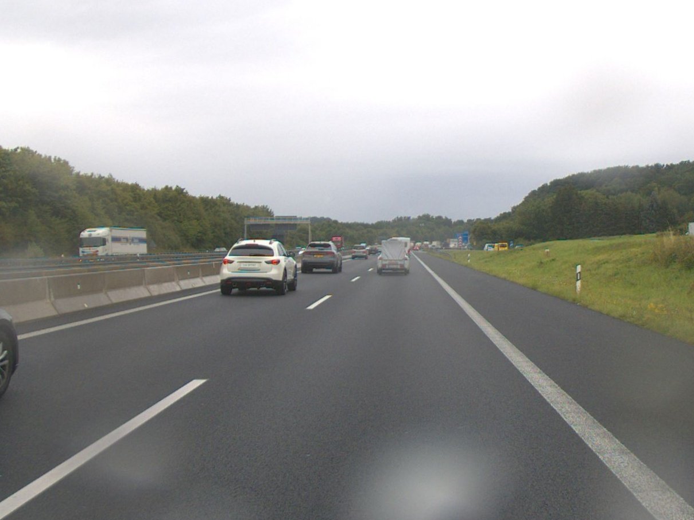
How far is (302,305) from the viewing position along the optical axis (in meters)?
23.9

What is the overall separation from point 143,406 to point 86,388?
4.82 feet

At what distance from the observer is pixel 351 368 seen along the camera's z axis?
38.0 ft

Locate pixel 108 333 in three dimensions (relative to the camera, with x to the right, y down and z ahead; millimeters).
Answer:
(-4044, 1201, 16187)

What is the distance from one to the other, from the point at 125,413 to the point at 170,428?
86cm

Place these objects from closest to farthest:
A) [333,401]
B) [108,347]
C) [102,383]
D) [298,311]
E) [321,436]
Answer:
[321,436]
[333,401]
[102,383]
[108,347]
[298,311]

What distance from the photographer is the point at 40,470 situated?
21.7 ft

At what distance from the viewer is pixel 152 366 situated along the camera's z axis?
39.2 ft

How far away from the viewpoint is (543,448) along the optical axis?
7086mm

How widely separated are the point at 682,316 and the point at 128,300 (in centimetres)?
1366

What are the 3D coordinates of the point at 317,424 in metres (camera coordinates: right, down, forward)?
(-0.25, 1.35, 8.06)

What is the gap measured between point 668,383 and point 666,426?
8.42 ft

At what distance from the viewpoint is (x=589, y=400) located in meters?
9.29

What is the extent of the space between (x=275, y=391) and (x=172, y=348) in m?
4.37

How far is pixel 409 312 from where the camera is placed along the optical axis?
2127 cm

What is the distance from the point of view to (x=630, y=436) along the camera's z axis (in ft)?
24.6

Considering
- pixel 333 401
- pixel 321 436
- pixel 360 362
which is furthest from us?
pixel 360 362

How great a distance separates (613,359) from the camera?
12.6 meters

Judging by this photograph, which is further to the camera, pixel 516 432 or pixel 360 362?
pixel 360 362

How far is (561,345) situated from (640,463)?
7915 mm

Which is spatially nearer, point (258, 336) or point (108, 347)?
point (108, 347)

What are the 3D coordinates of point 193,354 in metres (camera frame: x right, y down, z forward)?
(-2.12, 1.26, 13.14)

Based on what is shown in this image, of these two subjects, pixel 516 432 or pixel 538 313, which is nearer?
pixel 516 432
